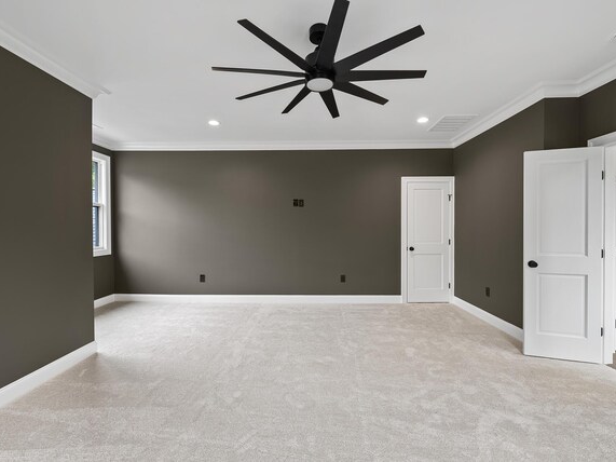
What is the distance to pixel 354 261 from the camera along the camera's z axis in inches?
207

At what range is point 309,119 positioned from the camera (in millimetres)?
4070

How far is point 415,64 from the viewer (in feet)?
8.85

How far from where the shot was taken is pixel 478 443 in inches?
71.8

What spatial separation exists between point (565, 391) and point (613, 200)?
1811 millimetres

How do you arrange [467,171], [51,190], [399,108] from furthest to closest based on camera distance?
[467,171] > [399,108] > [51,190]

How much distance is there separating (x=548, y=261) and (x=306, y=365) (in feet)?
8.36

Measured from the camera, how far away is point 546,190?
9.93 ft

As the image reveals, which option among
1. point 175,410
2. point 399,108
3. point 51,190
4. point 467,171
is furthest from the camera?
point 467,171

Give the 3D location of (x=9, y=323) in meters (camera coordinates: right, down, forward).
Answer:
(-2.22, 0.68, 2.29)

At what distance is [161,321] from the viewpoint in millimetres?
4239

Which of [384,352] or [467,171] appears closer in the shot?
[384,352]

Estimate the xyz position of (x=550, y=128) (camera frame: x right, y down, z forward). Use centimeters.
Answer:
(248, -104, 315)

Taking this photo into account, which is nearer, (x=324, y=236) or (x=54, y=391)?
(x=54, y=391)

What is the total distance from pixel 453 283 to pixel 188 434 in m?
4.58

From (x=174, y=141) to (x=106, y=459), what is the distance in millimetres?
4598

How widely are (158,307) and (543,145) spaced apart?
18.3 feet

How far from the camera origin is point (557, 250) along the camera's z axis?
299cm

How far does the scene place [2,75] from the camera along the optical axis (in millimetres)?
2252

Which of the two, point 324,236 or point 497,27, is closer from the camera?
point 497,27

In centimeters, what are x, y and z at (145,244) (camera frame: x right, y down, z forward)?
(-283, 23, 534)

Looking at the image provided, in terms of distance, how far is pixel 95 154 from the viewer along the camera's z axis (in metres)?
4.91

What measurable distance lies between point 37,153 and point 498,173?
16.0ft
